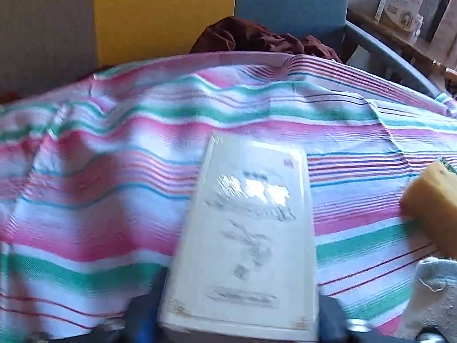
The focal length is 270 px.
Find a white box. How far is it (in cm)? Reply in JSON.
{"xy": [240, 288], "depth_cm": 8.9}
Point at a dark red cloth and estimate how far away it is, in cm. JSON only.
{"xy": [233, 33], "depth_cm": 41.4}
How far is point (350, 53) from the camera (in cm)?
98.1
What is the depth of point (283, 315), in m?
0.083
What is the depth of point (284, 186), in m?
0.118
